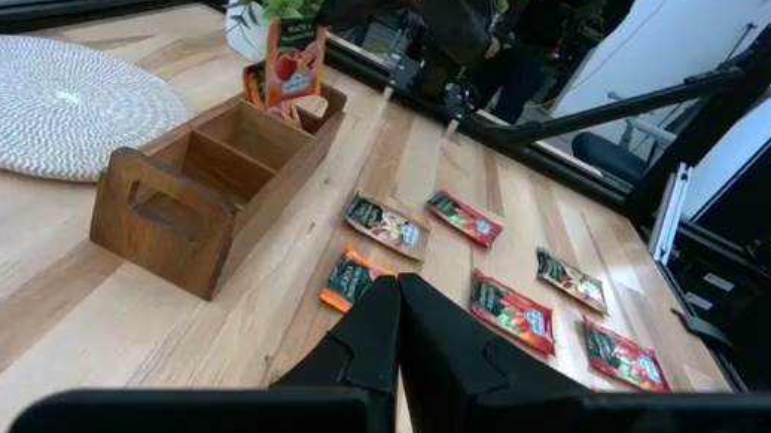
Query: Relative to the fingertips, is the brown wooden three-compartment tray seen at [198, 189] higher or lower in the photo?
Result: The brown wooden three-compartment tray seen at [198, 189] is higher in the photo.
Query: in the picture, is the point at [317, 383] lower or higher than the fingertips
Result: The point at [317, 383] is lower in the picture.
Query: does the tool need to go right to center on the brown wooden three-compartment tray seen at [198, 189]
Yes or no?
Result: No.
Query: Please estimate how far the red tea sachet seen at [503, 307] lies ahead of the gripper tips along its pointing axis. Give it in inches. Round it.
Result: Looking down the gripper's axis, the fingertips are behind the red tea sachet seen at [503, 307] by 10 in.
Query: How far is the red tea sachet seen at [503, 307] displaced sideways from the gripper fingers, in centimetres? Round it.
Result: Relative to the jaws, the side-to-side position of the red tea sachet seen at [503, 307] is 11 cm to the right.
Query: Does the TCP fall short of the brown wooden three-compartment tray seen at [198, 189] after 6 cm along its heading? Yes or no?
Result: Yes.
